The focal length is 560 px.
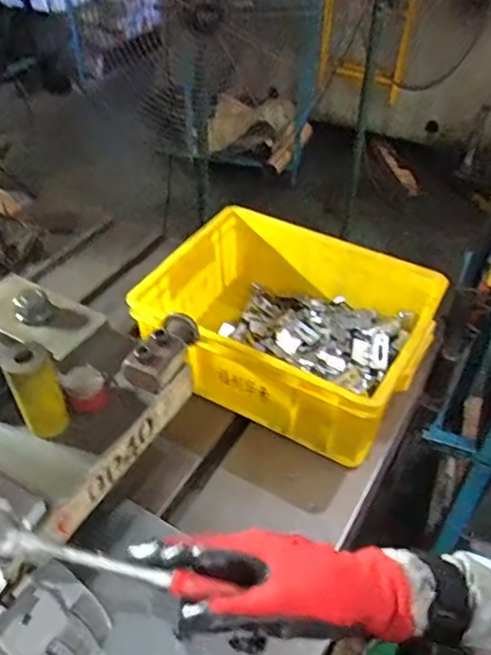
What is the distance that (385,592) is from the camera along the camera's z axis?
0.342 meters

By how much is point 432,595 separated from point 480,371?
1228 millimetres

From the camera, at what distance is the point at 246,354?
2.111ft

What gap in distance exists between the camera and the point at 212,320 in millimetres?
880

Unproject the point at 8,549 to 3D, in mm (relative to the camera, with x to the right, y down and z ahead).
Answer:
(-153, 143, 350)

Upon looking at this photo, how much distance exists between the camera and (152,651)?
0.510 metres

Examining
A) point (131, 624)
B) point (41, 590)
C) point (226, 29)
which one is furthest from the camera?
point (226, 29)

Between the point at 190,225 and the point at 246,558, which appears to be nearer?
the point at 246,558

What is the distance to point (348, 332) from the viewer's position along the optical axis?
759mm

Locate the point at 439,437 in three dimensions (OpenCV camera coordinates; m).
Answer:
(0.370, 0.211, 1.056)

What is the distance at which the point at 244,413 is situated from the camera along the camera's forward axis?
0.717m

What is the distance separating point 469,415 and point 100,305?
3.914ft

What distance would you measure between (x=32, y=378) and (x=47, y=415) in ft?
0.159

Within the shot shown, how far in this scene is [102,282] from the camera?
1.006 metres

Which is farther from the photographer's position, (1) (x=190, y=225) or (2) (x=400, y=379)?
(1) (x=190, y=225)

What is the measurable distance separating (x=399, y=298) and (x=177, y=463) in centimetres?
38.4

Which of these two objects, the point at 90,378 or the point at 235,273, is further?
the point at 235,273

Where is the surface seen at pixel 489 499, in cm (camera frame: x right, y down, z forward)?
(48.7, 34.5, 110.2)

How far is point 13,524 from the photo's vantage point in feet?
1.182

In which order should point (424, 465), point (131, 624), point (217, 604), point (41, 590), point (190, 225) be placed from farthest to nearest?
point (190, 225), point (424, 465), point (131, 624), point (41, 590), point (217, 604)

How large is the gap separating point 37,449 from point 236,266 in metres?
0.465

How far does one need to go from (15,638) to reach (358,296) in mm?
613

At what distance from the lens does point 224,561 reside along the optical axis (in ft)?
1.168
